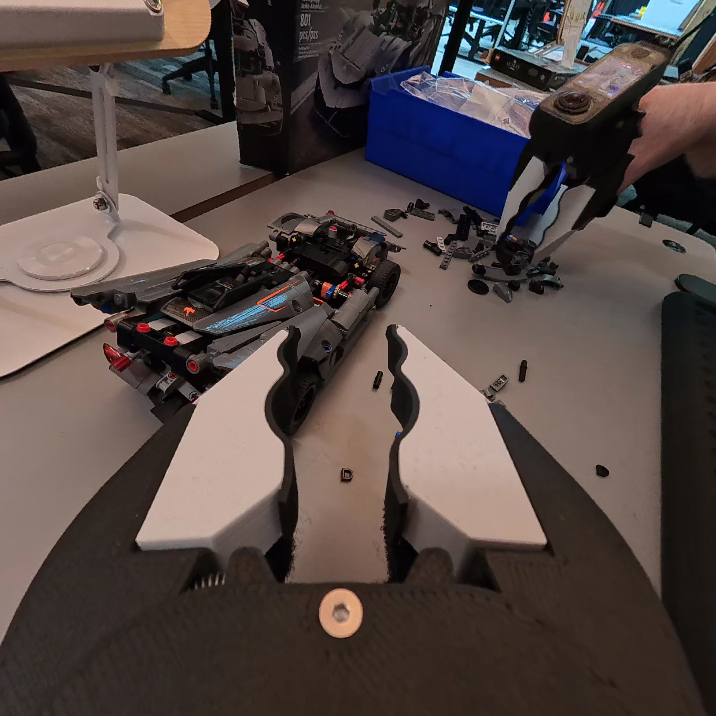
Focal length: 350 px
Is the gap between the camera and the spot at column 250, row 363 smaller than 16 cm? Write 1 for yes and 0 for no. 1
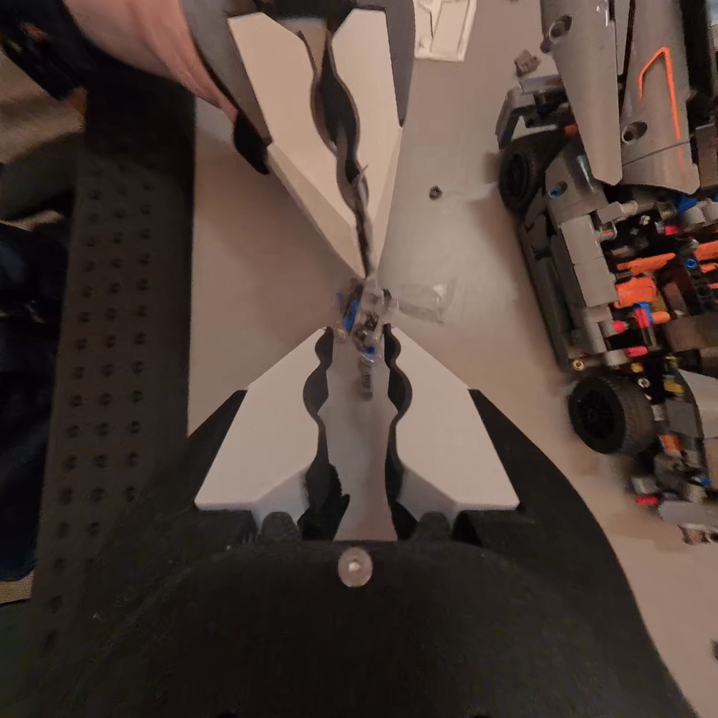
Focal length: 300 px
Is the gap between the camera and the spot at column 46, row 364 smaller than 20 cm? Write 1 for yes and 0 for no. 0
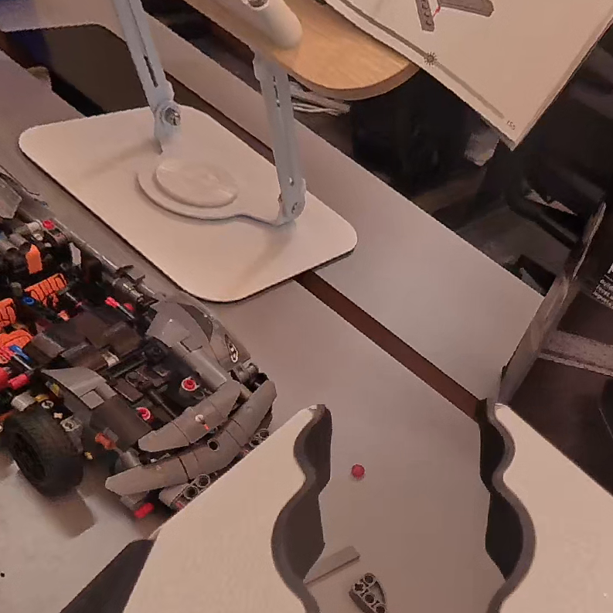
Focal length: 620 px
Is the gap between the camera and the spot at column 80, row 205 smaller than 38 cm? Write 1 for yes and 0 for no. 0
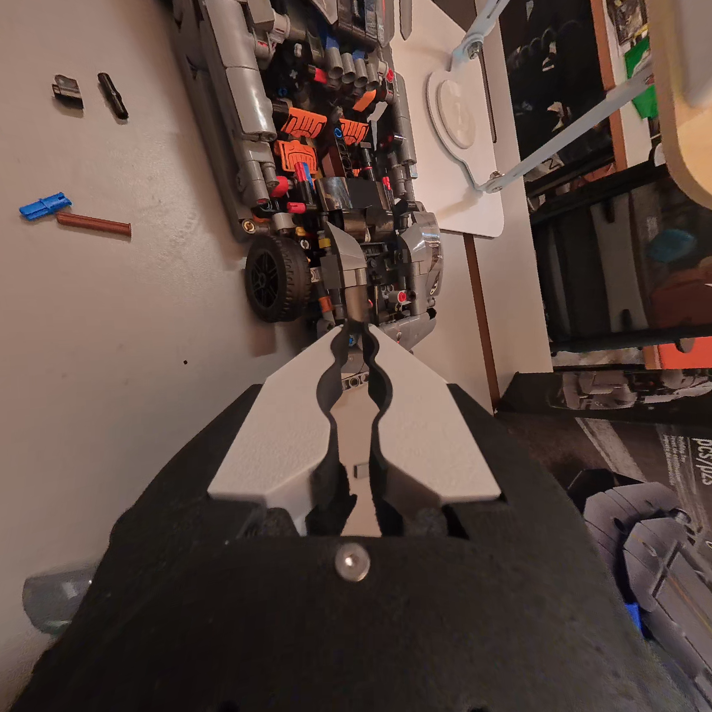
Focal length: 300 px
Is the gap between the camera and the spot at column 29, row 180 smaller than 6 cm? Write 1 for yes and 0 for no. 0
